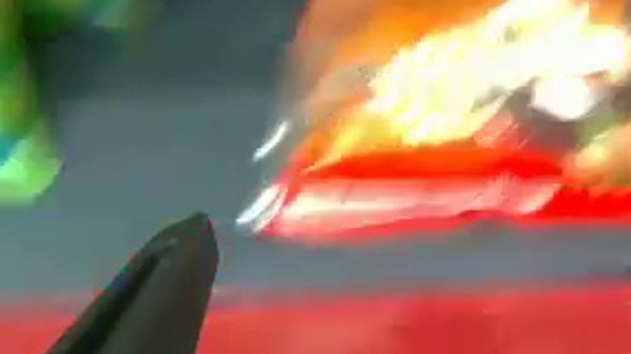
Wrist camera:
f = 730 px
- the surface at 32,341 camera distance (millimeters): 290
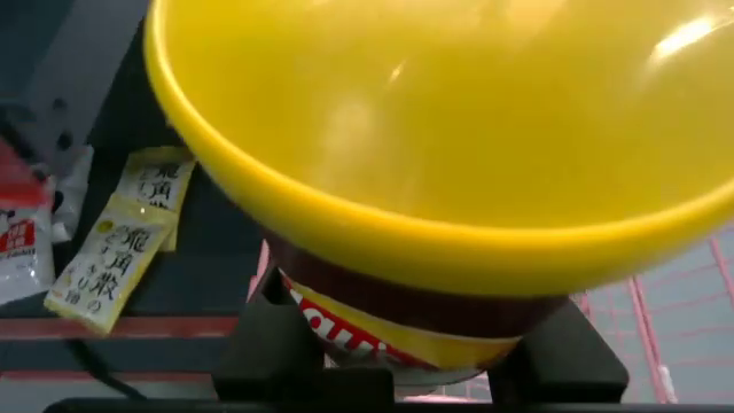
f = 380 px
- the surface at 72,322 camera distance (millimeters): 555
